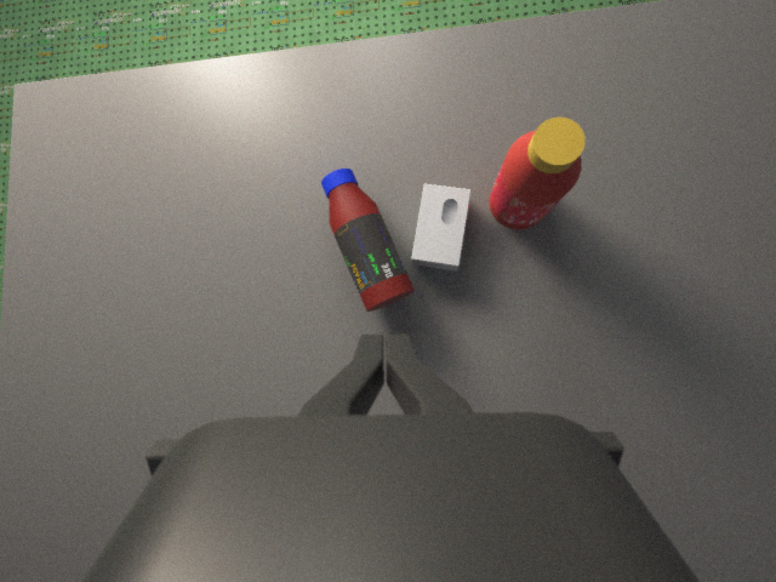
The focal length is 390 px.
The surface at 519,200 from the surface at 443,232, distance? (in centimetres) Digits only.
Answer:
6.8
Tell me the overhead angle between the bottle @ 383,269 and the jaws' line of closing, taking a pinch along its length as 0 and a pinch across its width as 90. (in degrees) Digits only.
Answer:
67
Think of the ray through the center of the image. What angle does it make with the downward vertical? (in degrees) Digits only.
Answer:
9
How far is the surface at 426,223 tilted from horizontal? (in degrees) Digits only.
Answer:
0
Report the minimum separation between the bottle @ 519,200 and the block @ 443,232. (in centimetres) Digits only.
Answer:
1.8
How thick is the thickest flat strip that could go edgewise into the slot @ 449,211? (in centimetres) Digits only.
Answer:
1.2
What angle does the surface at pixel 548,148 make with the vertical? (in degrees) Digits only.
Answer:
90
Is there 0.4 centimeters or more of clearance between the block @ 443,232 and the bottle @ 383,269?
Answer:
yes
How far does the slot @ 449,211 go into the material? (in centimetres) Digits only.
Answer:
0.5
